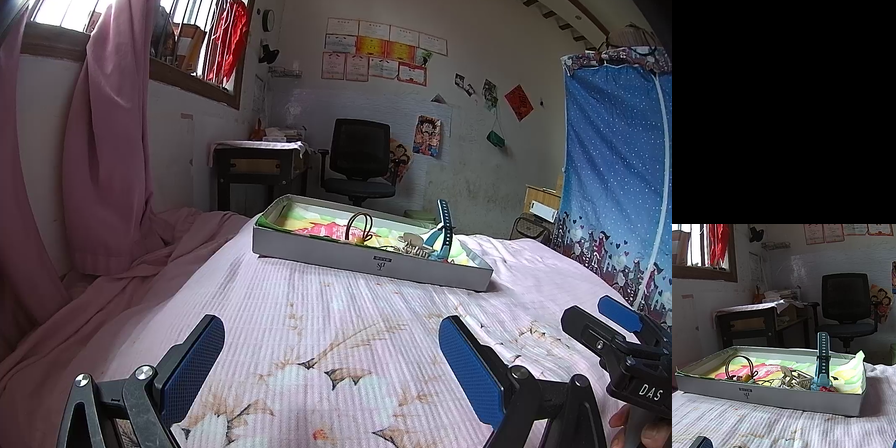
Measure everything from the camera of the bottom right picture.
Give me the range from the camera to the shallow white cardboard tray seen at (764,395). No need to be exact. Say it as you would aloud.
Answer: Thirty-two centimetres.
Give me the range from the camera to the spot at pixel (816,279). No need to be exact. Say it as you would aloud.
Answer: Two hundred twenty centimetres.
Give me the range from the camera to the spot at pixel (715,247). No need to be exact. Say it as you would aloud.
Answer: One hundred thirty-nine centimetres.
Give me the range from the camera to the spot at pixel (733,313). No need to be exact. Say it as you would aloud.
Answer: One hundred twenty-three centimetres.
